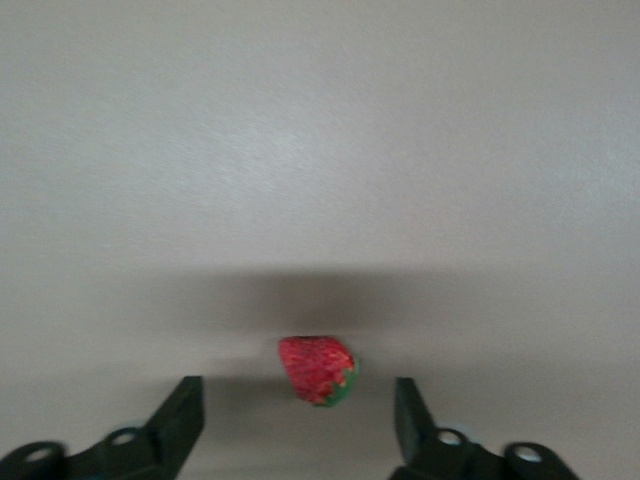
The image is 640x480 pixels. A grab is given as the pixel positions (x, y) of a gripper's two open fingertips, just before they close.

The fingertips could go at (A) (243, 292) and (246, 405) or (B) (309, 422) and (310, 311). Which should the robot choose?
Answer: B

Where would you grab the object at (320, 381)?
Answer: [[316, 316], [320, 417]]

